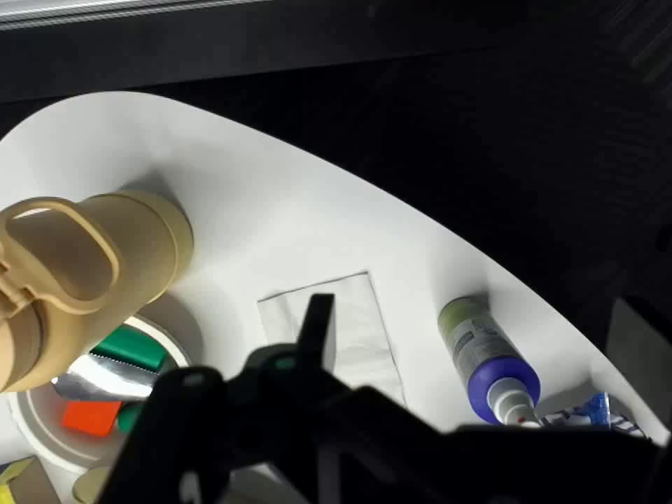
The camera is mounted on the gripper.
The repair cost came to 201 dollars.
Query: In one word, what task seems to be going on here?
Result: Tidying
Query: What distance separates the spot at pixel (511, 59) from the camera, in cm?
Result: around 116.5 cm
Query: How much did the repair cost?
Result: 201 dollars
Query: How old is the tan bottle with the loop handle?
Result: Can't tell from the photo.
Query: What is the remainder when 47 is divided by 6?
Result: The remainder is 5, since 6 times 7 is 42.
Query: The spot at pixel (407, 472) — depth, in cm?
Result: around 7.6 cm
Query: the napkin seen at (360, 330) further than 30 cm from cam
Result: yep
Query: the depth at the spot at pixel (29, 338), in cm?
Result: around 26.0 cm
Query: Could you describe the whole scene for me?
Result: A white table with a curved edge stands against a dark background, seen from above past the dark parts of a gripper. On it are a tan bottle with a loop handle, a round white container holding colourful items, a folded white napkin and a spray bottle with a purple band. A shiny blue and white item sits near the right edge, and something yellow is at the lower left.
